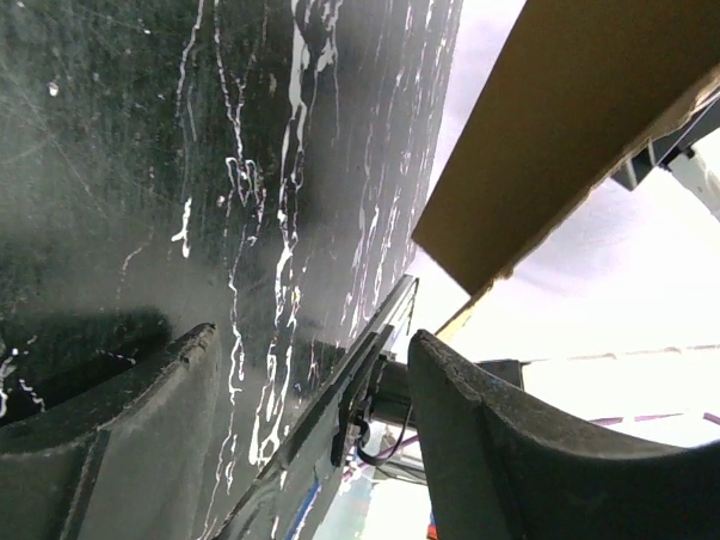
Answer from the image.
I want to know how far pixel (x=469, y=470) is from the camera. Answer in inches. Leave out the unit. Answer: 3.5
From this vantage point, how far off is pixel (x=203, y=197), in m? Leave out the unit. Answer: 0.140
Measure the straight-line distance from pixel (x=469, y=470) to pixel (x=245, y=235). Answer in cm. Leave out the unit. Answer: 11.0
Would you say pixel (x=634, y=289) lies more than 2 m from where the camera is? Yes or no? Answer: No.
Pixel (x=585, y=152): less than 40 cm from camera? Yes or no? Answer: Yes.
